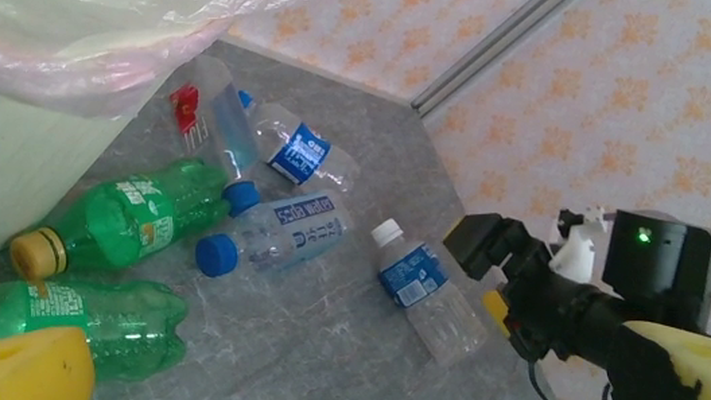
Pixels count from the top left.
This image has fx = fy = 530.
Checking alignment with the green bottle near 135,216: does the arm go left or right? Left for the green bottle near 135,216.
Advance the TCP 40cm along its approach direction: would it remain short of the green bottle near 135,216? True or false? False
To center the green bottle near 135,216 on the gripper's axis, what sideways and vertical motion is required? You'd move 14.4cm to the left and 12.1cm down.
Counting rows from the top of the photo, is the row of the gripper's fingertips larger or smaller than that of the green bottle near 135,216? The row number is larger for the gripper's fingertips.
